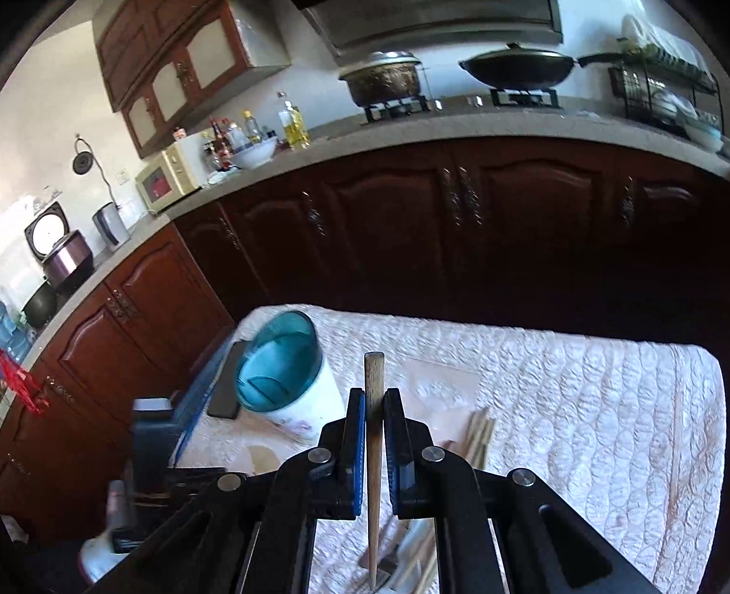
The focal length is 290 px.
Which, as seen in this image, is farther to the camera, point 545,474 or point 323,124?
point 323,124

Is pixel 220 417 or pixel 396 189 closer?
pixel 220 417

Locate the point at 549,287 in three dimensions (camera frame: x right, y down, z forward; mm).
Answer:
(493, -35, 671)

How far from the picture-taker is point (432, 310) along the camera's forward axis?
89.3cm

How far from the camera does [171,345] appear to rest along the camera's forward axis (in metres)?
1.11

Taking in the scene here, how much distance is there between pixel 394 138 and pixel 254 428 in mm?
626

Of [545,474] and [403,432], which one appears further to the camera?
[545,474]

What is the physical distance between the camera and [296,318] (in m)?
0.34

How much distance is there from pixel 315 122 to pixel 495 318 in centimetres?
111.3

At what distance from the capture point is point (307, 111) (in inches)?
44.16

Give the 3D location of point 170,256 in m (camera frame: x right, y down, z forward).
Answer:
(-0.859, -0.201, 1.080)

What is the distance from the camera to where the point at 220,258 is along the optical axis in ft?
3.68

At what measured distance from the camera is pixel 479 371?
32.8 centimetres

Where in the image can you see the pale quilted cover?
(578,414)

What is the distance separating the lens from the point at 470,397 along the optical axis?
32.2cm

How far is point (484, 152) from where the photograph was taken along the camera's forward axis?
53.8 centimetres

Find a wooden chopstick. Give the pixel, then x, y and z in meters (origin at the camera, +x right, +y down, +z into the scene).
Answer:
[374,414], at (0.004, 0.047, 0.111)

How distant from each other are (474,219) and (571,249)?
0.26m

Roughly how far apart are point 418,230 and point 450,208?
4.27 inches
